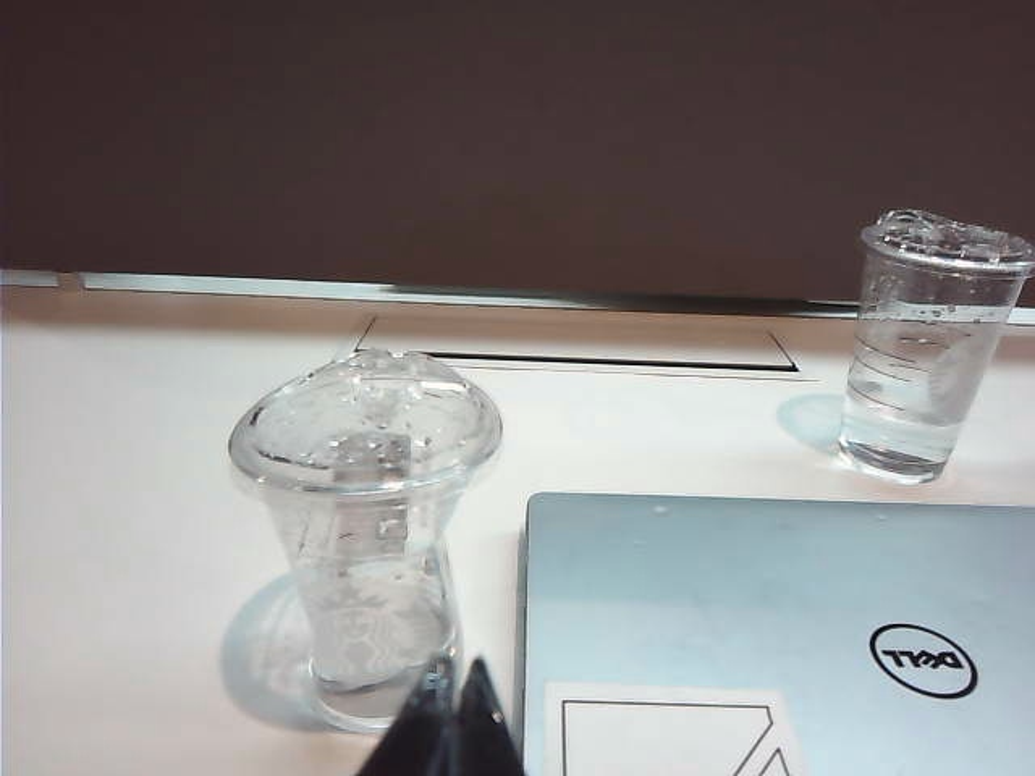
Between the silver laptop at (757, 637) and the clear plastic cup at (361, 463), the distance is 0.186m.
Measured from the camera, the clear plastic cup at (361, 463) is 0.235m away.
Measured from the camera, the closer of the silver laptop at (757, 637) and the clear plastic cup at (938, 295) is the silver laptop.
